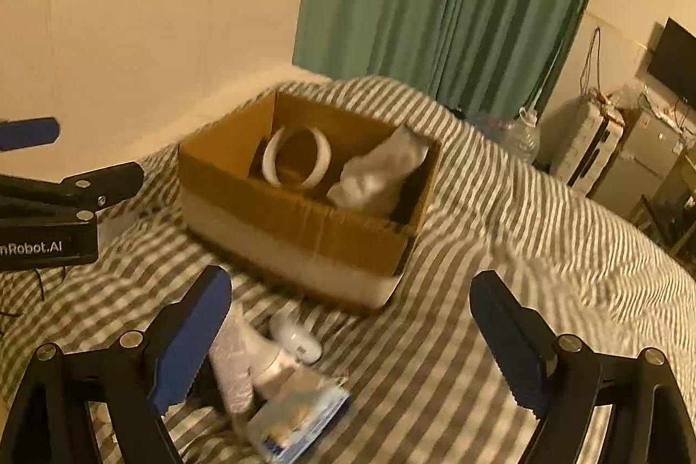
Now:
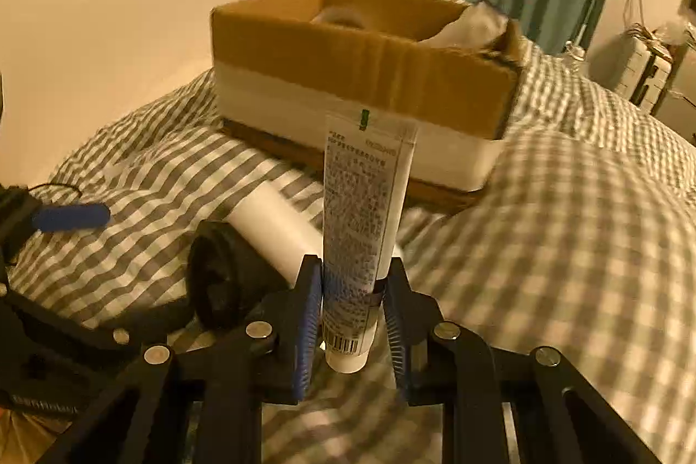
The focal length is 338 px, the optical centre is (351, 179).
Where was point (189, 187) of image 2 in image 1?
[162, 283]
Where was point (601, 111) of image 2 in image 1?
[531, 199]
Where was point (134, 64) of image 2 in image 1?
[106, 125]
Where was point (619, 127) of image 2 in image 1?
[547, 214]
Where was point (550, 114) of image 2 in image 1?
[478, 207]
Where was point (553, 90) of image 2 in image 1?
[485, 182]
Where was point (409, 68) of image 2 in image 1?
[327, 228]
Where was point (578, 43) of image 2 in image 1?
[532, 108]
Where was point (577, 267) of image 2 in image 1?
[433, 379]
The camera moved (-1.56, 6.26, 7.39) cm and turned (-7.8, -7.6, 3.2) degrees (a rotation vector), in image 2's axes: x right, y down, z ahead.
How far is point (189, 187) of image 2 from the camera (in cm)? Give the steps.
In image 1: (162, 283)
Lens distortion: too large to triangulate
Depth by eye: about 23.5 cm
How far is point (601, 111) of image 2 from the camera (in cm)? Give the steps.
In image 1: (531, 199)
Lens distortion: too large to triangulate
Depth by eye: about 45.9 cm
